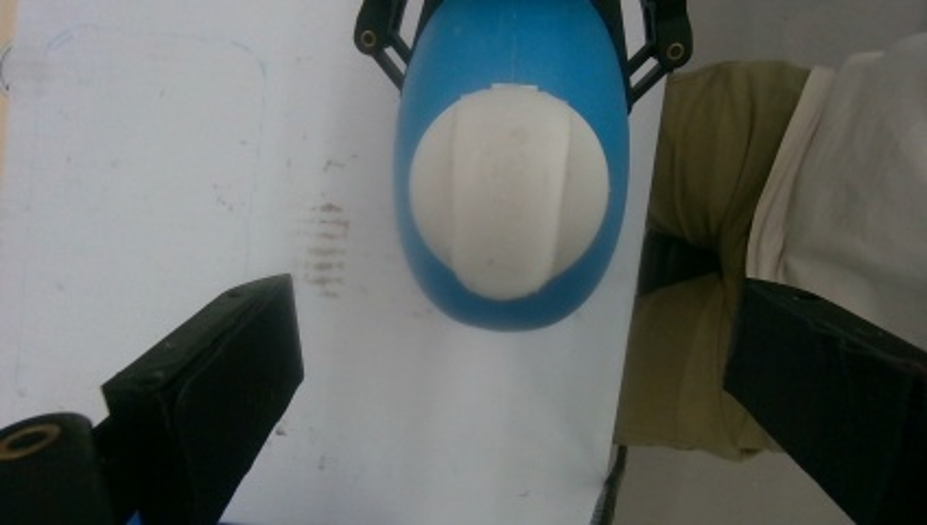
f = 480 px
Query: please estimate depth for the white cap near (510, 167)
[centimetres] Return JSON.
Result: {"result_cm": 7.3}
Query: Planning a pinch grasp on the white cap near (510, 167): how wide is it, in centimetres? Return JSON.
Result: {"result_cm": 3.3}
